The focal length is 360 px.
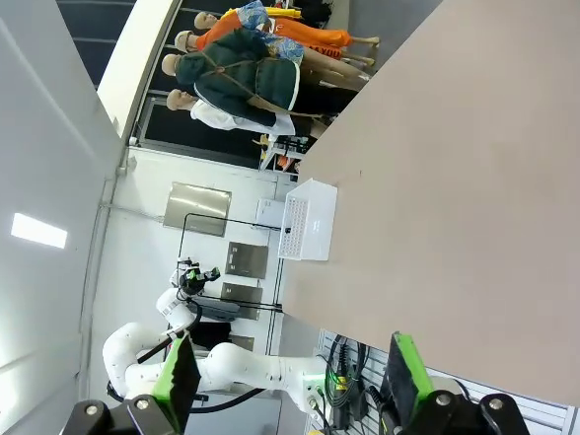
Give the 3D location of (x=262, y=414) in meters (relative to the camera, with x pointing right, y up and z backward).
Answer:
(-0.313, -2.296, -3.744)

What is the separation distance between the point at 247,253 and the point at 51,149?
262.2cm

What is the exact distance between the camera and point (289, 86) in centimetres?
213.4

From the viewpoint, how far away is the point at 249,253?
4386 millimetres

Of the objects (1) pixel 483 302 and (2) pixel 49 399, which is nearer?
(1) pixel 483 302

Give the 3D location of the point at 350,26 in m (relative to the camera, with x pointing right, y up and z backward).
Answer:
(0.724, 2.290, -3.832)

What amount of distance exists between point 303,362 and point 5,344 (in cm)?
224.4

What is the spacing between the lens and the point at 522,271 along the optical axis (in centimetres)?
31.5

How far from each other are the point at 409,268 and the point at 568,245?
28.4cm

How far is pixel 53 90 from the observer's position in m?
2.109

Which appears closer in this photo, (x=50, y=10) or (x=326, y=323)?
(x=326, y=323)

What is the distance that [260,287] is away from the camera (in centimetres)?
432.9

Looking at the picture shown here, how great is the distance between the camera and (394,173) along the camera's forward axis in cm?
63.6

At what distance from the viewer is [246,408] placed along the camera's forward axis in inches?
145.90

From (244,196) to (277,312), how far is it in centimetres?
150.4

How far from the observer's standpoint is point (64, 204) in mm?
2804

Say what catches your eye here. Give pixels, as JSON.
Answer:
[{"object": "basket", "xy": [306, 222]}]

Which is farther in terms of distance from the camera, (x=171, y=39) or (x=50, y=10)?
(x=171, y=39)
